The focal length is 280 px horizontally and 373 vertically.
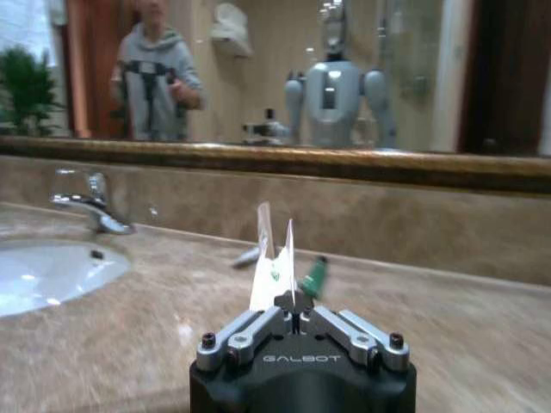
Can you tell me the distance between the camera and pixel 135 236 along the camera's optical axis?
0.71 meters

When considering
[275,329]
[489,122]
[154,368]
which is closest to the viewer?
[275,329]

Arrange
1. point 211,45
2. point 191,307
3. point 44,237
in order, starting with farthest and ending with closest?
point 211,45, point 44,237, point 191,307

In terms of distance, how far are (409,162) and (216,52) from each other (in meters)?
2.19

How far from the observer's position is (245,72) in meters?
2.81

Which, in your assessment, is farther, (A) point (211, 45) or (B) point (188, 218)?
(A) point (211, 45)

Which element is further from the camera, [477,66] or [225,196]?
[477,66]

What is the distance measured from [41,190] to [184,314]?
0.81 metres

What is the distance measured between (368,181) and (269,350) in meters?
0.50

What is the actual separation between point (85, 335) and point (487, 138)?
154.1 cm

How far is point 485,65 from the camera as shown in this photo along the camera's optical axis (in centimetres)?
125.4

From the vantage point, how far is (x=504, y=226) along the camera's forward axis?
51.4 cm

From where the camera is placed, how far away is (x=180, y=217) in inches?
29.49

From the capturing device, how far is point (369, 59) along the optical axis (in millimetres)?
2482

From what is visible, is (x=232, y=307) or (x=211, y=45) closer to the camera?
(x=232, y=307)

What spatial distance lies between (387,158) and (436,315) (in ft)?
0.79

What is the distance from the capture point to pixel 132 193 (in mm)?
792

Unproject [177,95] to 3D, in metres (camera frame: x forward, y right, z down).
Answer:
(1.514, -0.540, -0.478)

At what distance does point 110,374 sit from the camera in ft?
0.97

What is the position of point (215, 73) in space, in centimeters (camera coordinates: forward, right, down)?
(239.2, -52.8, -89.8)

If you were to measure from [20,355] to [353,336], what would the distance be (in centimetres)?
38.5

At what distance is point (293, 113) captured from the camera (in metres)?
1.44

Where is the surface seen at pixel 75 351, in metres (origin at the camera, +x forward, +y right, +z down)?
(0.324, -0.235, 0.121)
